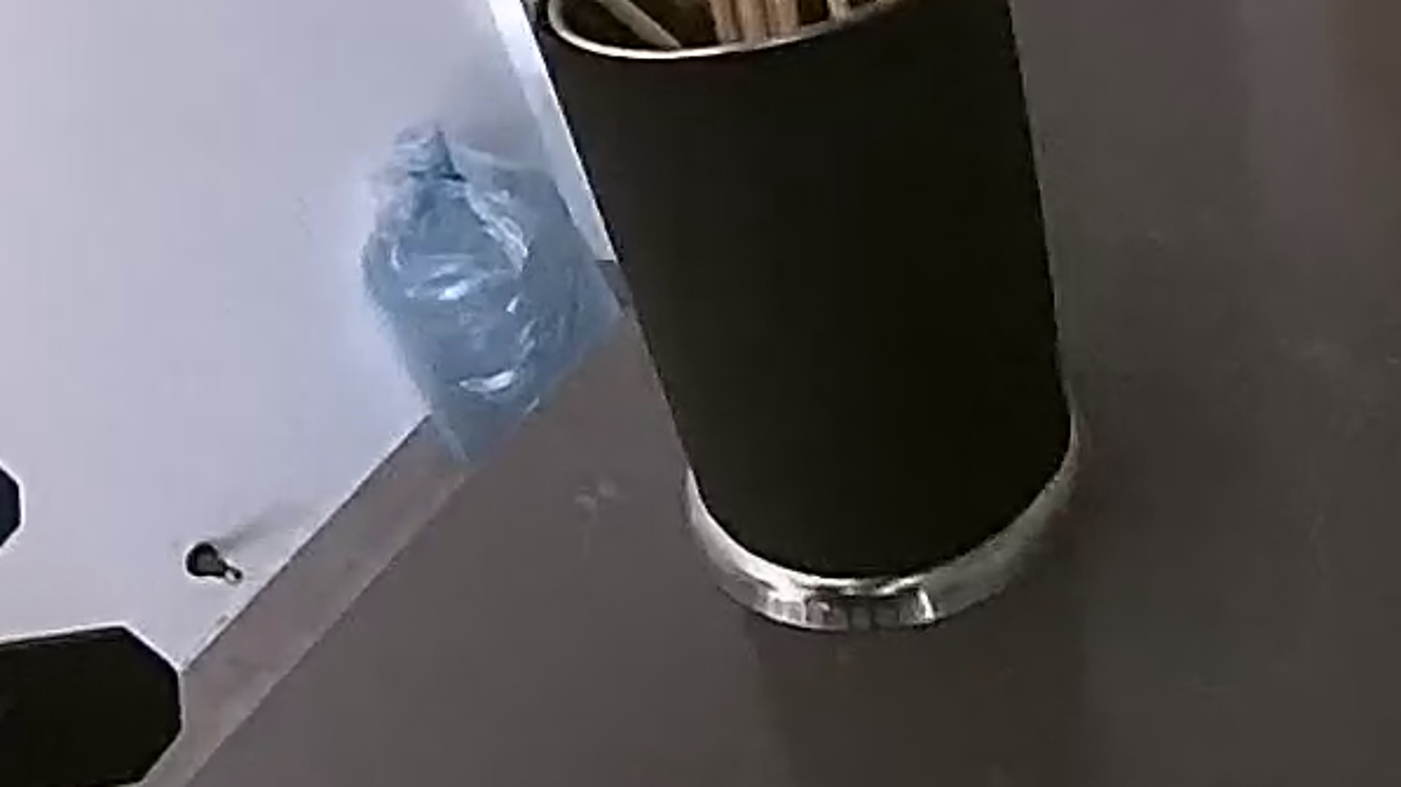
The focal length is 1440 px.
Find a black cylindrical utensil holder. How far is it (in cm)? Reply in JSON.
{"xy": [821, 272], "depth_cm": 30.9}
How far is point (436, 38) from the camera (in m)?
1.77
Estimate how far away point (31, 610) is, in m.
1.54
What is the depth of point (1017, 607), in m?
0.36
